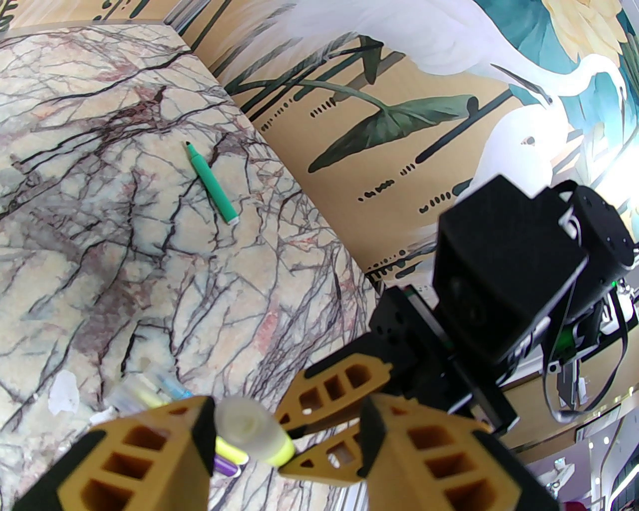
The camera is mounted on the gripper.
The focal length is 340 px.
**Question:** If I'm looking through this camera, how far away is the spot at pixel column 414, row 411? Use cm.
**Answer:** Approx. 7.4 centimetres.

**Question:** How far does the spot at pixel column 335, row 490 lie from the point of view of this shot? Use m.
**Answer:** Approx. 0.321 metres.

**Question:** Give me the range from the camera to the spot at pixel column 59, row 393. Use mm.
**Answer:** Approx. 170 millimetres.

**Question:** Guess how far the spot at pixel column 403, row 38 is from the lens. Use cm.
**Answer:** Approx. 47.5 centimetres.

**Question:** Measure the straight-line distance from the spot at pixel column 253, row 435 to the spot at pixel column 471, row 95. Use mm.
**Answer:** Approx. 620 millimetres.

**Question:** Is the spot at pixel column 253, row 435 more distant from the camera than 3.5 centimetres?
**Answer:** Yep.

